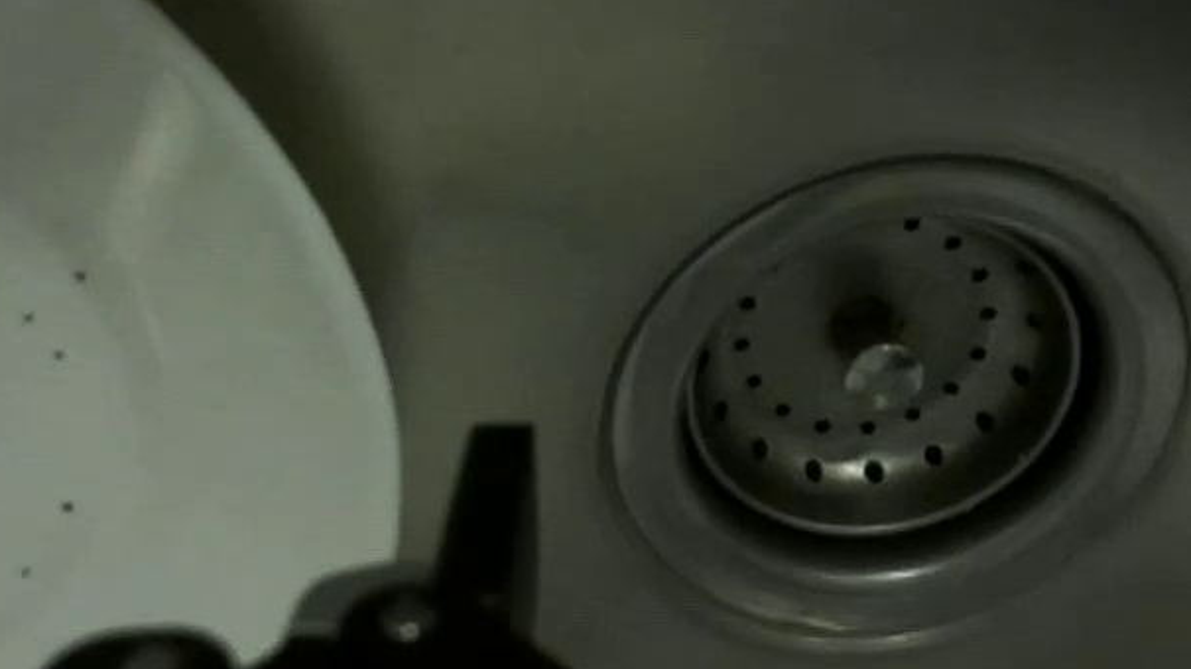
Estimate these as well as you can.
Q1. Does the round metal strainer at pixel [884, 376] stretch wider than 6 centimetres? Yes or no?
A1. Yes.

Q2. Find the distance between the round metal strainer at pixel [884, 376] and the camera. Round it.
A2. 0.28 metres.

